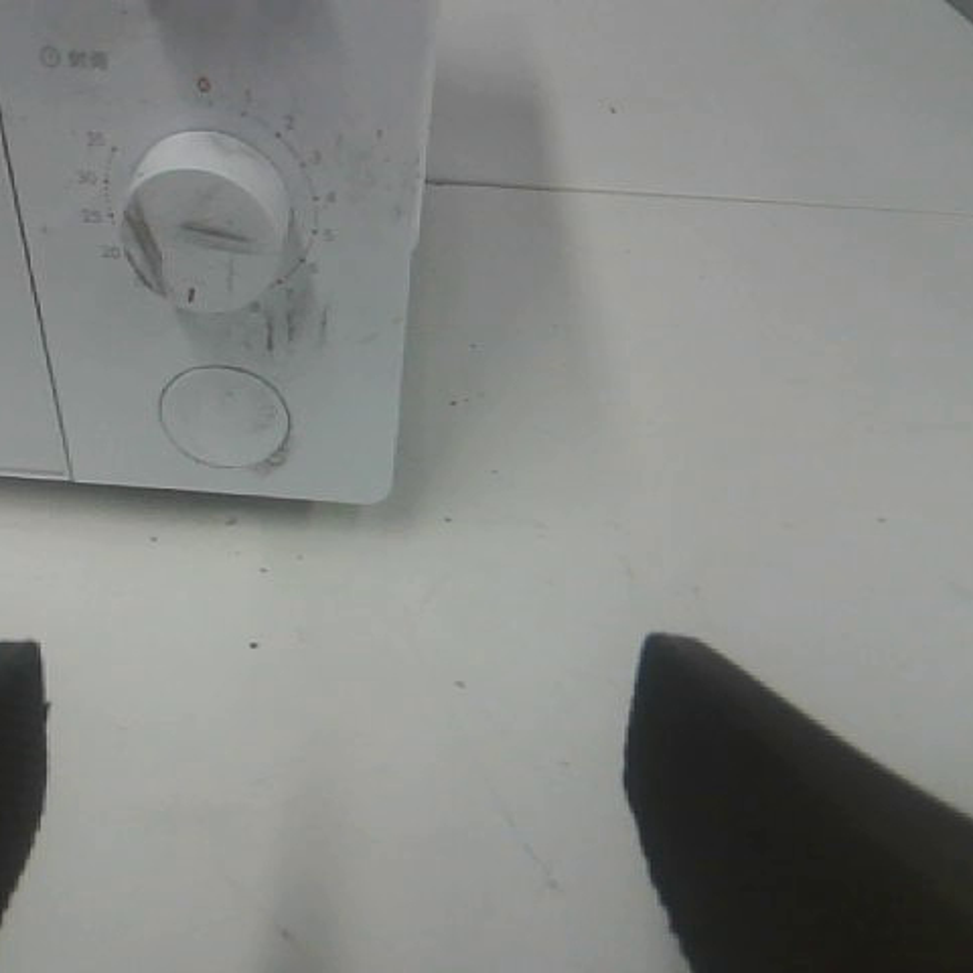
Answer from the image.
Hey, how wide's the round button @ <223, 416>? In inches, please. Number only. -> 1.4
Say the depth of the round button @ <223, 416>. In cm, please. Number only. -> 27.4
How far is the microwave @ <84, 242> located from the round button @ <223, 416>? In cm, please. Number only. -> 5.9
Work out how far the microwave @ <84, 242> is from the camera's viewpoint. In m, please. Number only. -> 0.243
